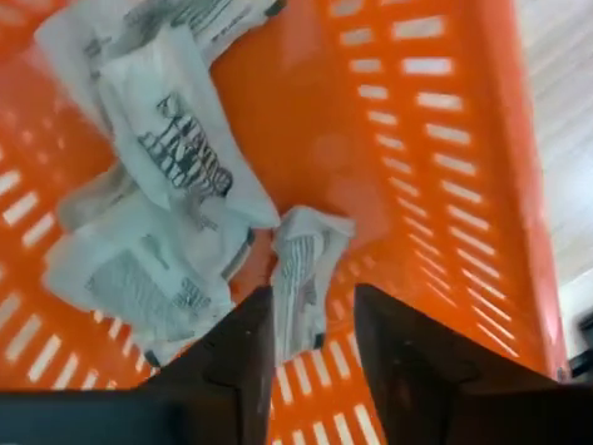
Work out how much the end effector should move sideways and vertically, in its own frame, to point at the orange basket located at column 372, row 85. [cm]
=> right: 1.4 cm, up: 5.4 cm
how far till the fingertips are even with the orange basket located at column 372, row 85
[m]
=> about 0.007 m
